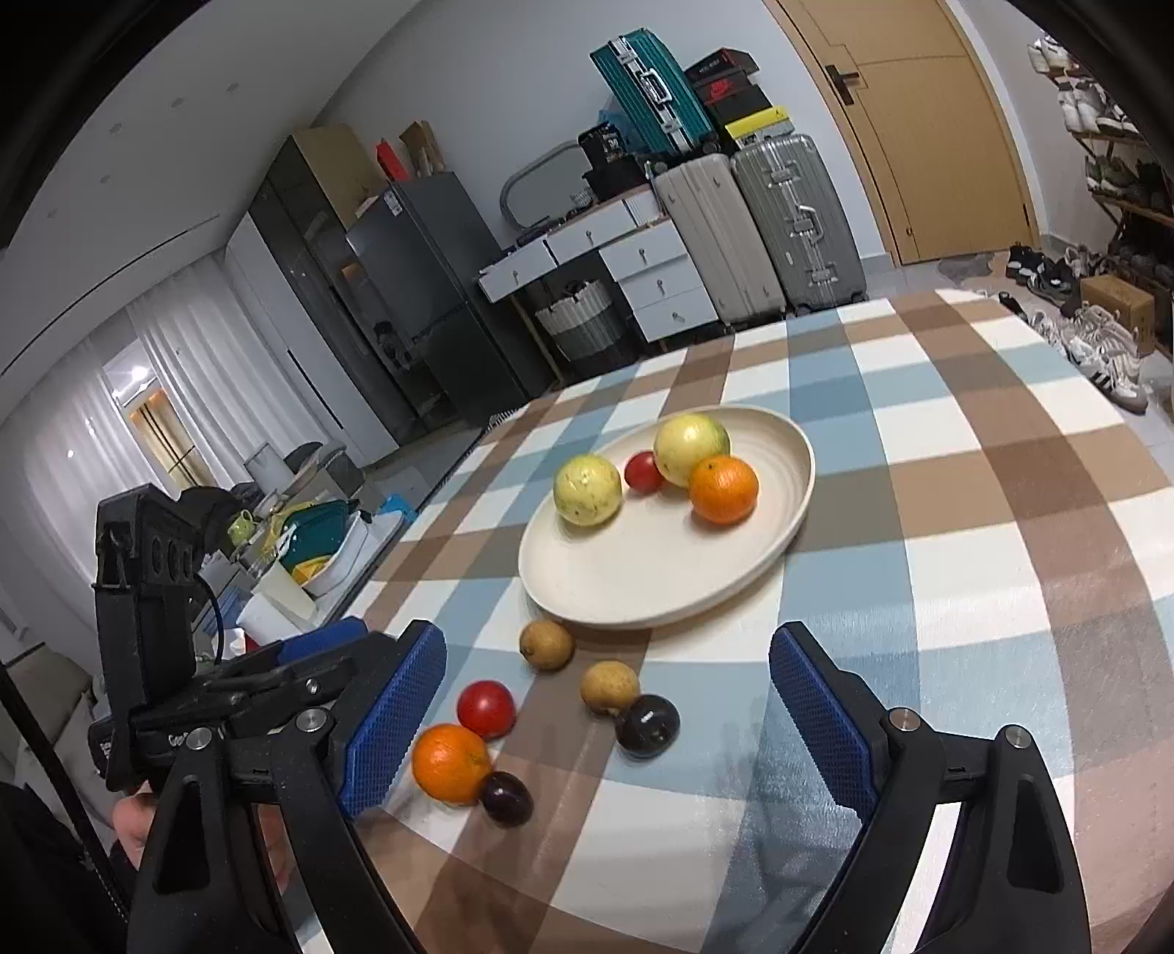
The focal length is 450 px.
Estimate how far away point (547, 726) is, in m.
0.211
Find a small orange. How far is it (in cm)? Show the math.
Position in the image: (723, 485)
Edges: (715, 522), (731, 456)
Size in the image = √((731 − 715)² + (522 − 456)²) = 68 px
True size ≈ 3.9 cm
Depth = focal length × true size ÷ size in the image = 450 × 3.9 ÷ 68 = 25.8 cm
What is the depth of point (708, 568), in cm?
24.4
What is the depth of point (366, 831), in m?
0.191
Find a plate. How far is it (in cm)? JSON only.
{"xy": [654, 564], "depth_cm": 26.7}
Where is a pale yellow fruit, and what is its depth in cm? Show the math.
Position in the image: (687, 439)
Edges: (658, 469), (717, 422)
Size in the image = √((717 − 658)² + (469 − 422)²) = 75 px
True size ≈ 4.9 cm
Depth = focal length × true size ÷ size in the image = 450 × 4.9 ÷ 75 = 29.4 cm
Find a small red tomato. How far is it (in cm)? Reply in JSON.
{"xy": [486, 710], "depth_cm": 20.7}
